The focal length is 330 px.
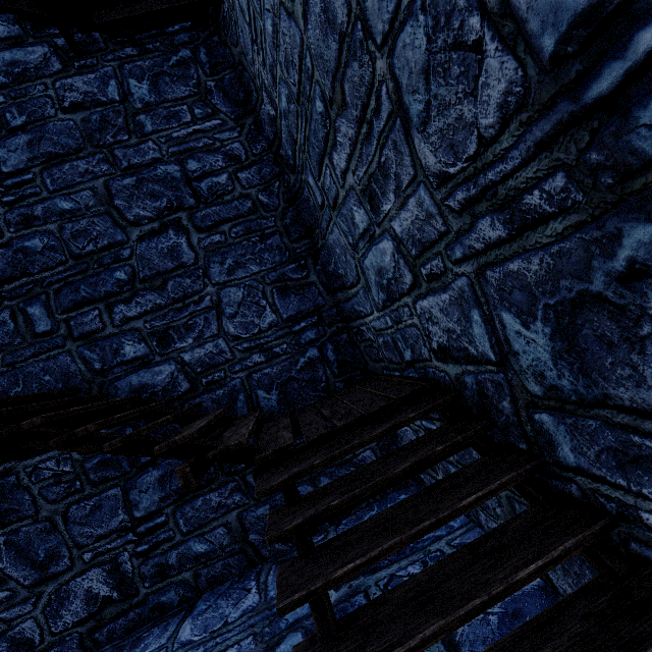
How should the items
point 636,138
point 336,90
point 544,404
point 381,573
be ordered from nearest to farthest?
point 636,138, point 544,404, point 336,90, point 381,573

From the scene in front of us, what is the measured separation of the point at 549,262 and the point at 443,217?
71 centimetres

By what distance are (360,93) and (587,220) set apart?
1797 millimetres

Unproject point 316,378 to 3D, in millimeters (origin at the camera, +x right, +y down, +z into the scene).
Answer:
(-143, 774, 4809)

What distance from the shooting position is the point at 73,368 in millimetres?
4395

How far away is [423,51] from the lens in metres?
1.60

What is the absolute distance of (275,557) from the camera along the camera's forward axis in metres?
4.43

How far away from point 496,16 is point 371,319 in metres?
3.03

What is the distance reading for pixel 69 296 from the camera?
449cm

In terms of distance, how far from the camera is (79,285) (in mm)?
4523

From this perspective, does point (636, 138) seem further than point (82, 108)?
No

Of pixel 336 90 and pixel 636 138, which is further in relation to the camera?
pixel 336 90

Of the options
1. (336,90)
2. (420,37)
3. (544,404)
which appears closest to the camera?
(420,37)

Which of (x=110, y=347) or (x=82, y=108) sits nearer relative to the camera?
(x=110, y=347)

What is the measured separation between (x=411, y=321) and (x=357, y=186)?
1.31m

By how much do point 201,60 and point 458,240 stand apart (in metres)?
5.60

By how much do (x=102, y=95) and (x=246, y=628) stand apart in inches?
284

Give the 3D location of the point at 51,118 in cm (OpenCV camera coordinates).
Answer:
(-398, -301, 473)

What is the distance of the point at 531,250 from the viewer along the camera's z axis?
1468mm

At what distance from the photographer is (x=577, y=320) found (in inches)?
54.7

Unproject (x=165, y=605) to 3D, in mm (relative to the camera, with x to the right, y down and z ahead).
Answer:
(-2078, 3622, 4223)

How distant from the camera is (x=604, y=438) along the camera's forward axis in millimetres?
1496

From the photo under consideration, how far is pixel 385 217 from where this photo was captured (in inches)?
104
